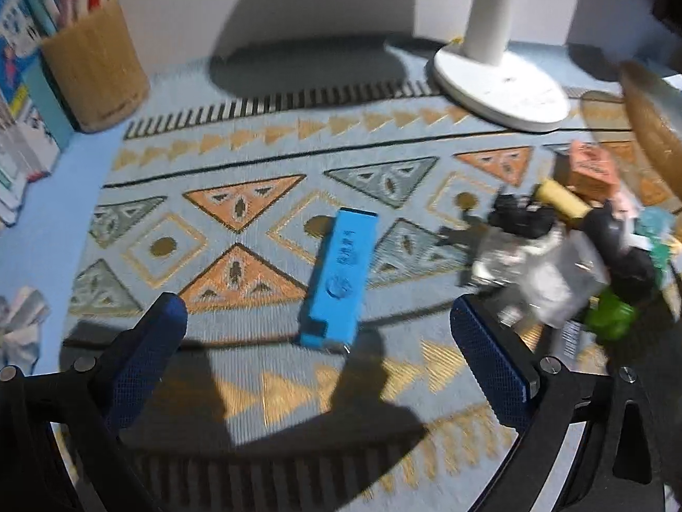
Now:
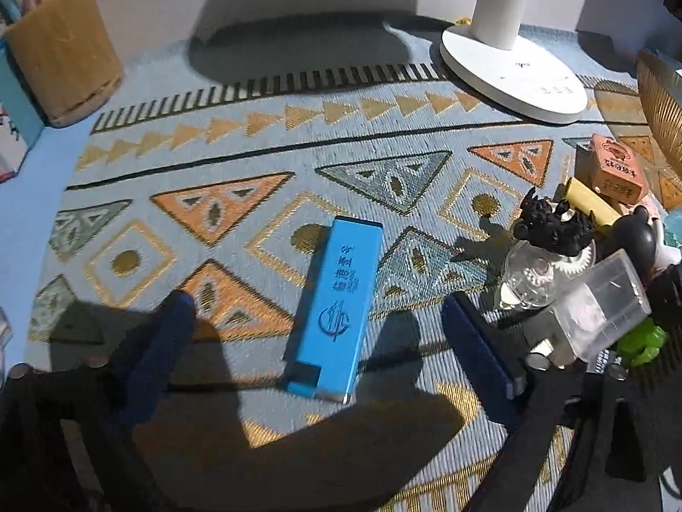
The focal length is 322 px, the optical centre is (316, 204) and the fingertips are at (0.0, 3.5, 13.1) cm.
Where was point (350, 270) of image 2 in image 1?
[351, 248]
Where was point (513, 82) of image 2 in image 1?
[498, 96]
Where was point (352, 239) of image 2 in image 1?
[352, 225]
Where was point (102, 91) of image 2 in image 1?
[131, 102]
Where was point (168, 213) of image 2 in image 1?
[199, 207]
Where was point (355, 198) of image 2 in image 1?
[356, 195]
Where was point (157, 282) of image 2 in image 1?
[191, 263]
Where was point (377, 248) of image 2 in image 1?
[373, 233]
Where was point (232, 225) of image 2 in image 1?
[255, 216]
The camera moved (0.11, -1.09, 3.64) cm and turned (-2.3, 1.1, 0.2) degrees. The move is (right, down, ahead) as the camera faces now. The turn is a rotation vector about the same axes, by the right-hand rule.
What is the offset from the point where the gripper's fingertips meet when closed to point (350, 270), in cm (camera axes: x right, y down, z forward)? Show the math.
Same point in image 1: (351, 248)
Lens distortion: small
Without the rotation = (351, 248) rotated by (2.3, -1.1, -0.2) degrees = (345, 235)
Shift in y = 235 - 270 = -35 px
Pixels from centre = 235 - 204 = 31 px
Depth = (focal length * move down - pixels from centre * move ahead) / shift = (322 * (-1.09) - 31 * 3.64) / (-35) = (-350.98 - 112.84) / (-35) = -463.82 / (-35) = 13.3 cm
Right of the camera = (x - centre x) * depth / focal length = (350 - 316) * 13.3 / 322 = 1.4 cm
Down from the camera = (y - centre y) * depth / focal length = (270 - 204) * 13.3 / 322 = 2.7 cm
Offset = (right, down, depth) - fingertips = (1.4, 2.7, 13.3) - (0.0, 3.5, 13.1) = (1.4, -0.8, 0.2) cm
Between the fingers? yes
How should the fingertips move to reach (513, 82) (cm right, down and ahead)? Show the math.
Same point in image 1: (498, 96)
Lens distortion: too large to triangulate
Estimated depth: about 21.2 cm
Right of the camera: about 16.0 cm
Down from the camera: about -9.9 cm
Offset = (right, down, depth) - fingertips = (16.0, -9.9, 21.2) - (0.0, 3.5, 13.1) = (16.0, -13.4, 8.1) cm
Between the fingers? no
